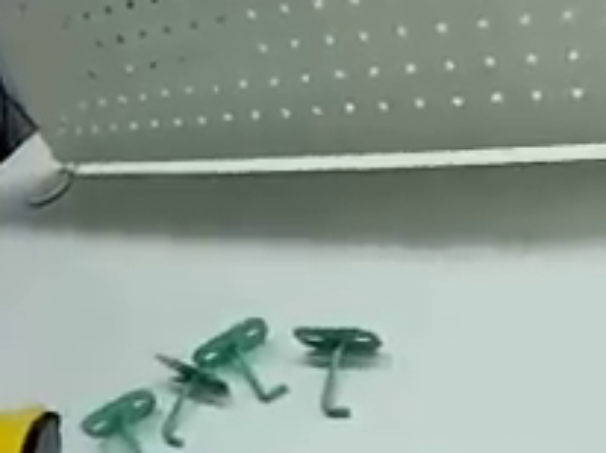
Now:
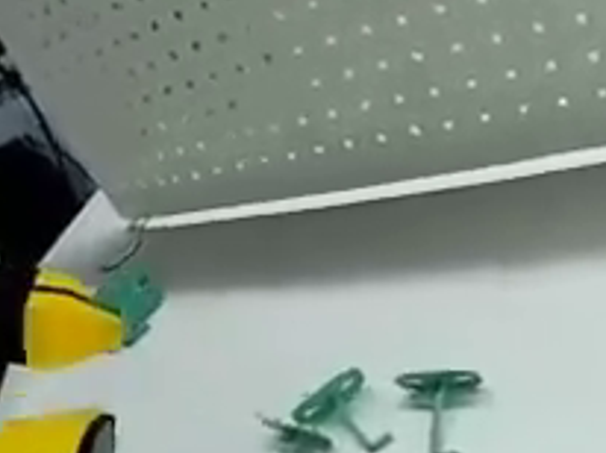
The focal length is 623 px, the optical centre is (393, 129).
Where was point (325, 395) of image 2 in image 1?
[227, 341]
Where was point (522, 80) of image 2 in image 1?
[460, 73]
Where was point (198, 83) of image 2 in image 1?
[150, 35]
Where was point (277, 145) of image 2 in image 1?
[216, 106]
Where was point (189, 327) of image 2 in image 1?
[106, 269]
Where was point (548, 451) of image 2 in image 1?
[440, 420]
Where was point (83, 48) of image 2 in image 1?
out of view
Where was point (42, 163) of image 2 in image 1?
out of view
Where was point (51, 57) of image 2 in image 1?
out of view
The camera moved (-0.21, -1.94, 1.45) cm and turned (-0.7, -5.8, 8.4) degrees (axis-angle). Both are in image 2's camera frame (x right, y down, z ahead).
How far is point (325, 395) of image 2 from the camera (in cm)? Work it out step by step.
Same point in image 1: (227, 341)
Lens distortion: too large to triangulate
Estimated depth ≈ 29.7 cm
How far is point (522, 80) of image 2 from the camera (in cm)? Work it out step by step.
Same point in image 1: (460, 73)
Lens distortion: small
With the camera's turn undone = (460, 73) rotated by (0.7, 5.8, -8.4) degrees = (515, 50)
Shift in y = 50 − 80 = -30 px
Pixels from centre = 50 − 129 = -79 px
Depth = (focal length × move down − pixels from centre × move ahead) ÷ shift = (623 × (-1.94) − (-79) × 1.45) ÷ (-30) = (-1208.62 − (-114.55)) ÷ (-30) = -1094.07 ÷ (-30) = 36.5 cm
